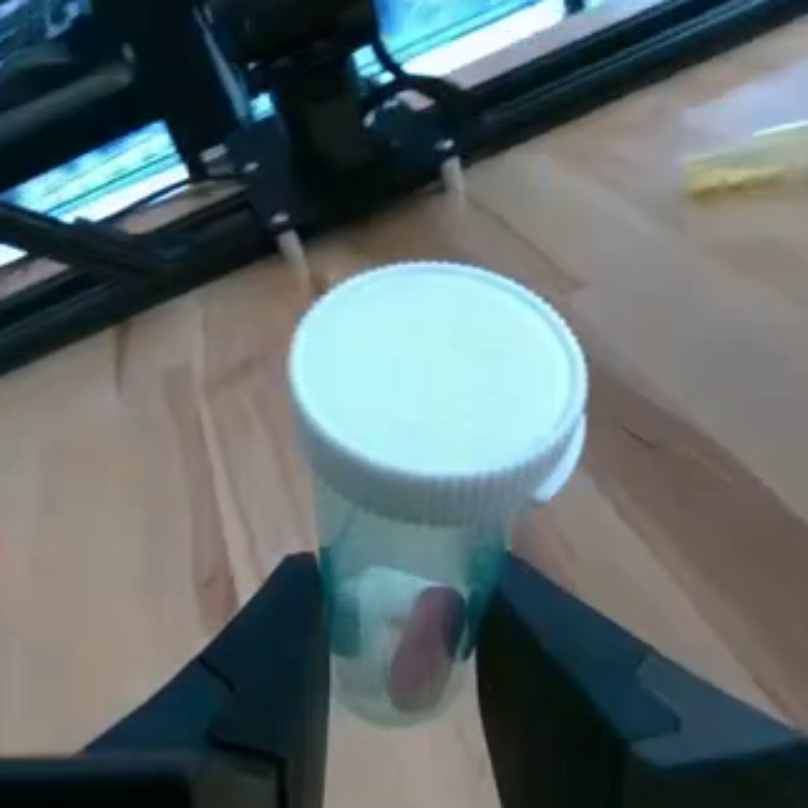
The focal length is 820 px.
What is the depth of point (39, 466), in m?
0.413
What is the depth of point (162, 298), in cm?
50.6
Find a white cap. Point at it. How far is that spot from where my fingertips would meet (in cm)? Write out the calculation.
Where the fingertips would meet: pixel (403, 587), depth ~ 10.9 cm
White cap: pixel (436, 391), depth ~ 6.4 cm
Ahead = object depth - fingertip depth = 6.4 - 10.9 = -4.5 cm
Right of the fingertips ~ -0.2 cm
Down from the fingertips ~ -2.3 cm
Distance = sqrt(ahead**2 + right**2 + down**2) = sqrt((-4.5)**2 + (-0.2)**2 + (-2.3)**2) = 5.1 cm
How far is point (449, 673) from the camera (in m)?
0.096
